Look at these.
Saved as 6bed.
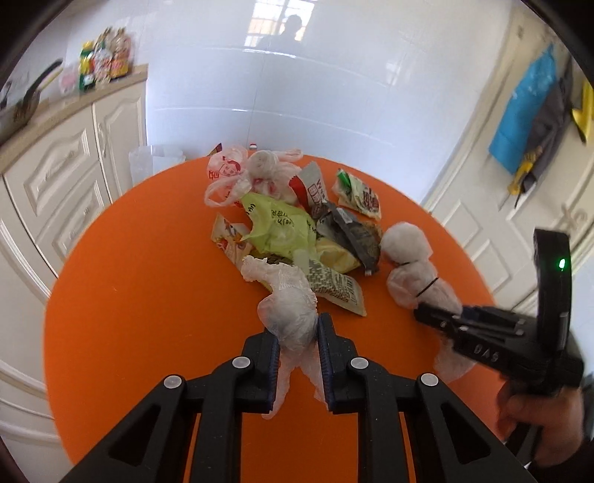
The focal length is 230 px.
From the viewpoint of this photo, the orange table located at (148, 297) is 16.2 centimetres away.
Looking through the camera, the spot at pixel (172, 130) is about 82.7 centimetres away.
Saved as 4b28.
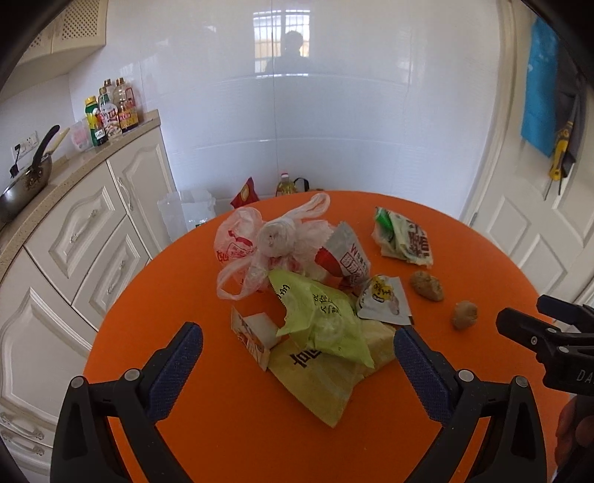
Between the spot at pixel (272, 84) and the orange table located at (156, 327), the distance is 96.7 centimetres.
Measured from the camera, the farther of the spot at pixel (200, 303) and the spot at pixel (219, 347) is the spot at pixel (200, 303).
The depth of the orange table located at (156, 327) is 27.1 centimetres.
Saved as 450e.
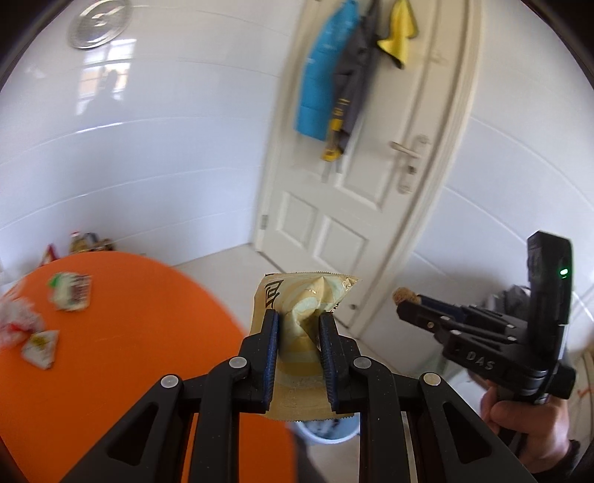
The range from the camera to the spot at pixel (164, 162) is 83.9 centimetres.
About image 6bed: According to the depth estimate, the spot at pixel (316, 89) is 74.4 centimetres from the camera.
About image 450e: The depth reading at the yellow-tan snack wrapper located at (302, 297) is 10.9 centimetres.
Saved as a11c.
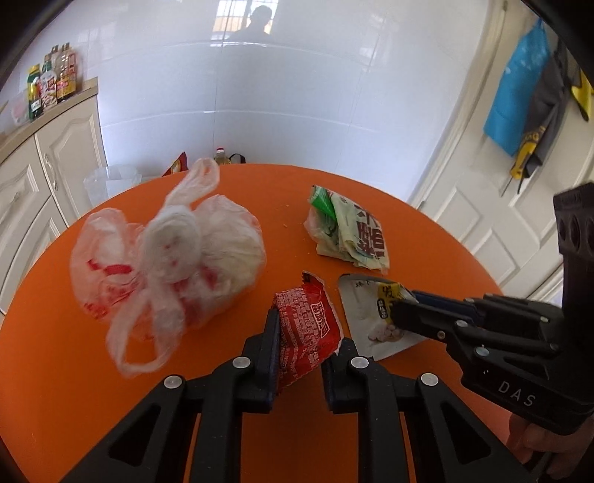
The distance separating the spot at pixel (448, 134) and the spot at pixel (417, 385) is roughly 117.3 centimetres.
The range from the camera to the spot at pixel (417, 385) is 5.9 centimetres.
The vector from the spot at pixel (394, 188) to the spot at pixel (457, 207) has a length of 41.0 centimetres.
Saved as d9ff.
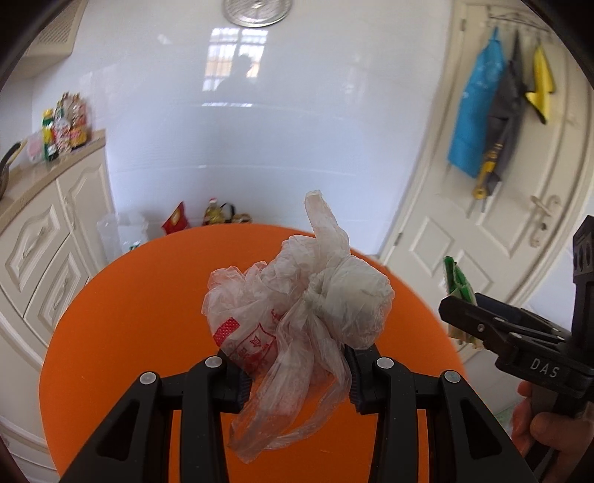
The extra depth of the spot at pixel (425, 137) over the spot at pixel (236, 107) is 20.0 centimetres.
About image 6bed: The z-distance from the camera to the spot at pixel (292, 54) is 62.9 centimetres.
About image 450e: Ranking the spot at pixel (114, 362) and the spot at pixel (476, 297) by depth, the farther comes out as the spot at pixel (476, 297).
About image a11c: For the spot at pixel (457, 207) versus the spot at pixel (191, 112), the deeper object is the spot at pixel (457, 207).
